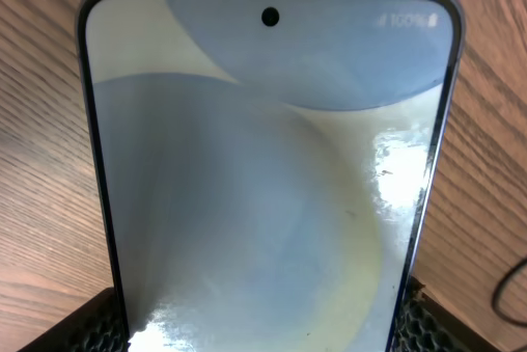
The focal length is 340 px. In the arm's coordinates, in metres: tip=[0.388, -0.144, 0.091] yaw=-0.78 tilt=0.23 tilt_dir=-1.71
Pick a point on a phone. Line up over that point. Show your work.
Phone: pixel (267, 103)
Going straight down, the gripper lands at: (242, 307)
Offset right in the picture ~ 0.006 m
Offset up in the picture ~ 0.057 m
Picture right, in the arm's axes = (cos(yaw), sin(yaw)) = (cos(-0.78), sin(-0.78)) = (0.711, -0.703)
Picture up, in the arm's axes = (-sin(yaw), cos(yaw)) = (0.703, 0.711)
Move = offset right * picture right + offset up * picture up = 0.006 * (0.711, -0.703) + 0.057 * (0.703, 0.711) = (0.044, 0.036) m
Target = tip + move = (0.388, -0.144) + (0.044, 0.036) = (0.432, -0.108) m
Length of the move = sqrt(0.044**2 + 0.036**2) = 0.057 m
Lined up to begin with (within 0.02 m)? 0.057 >= 0.02, so no
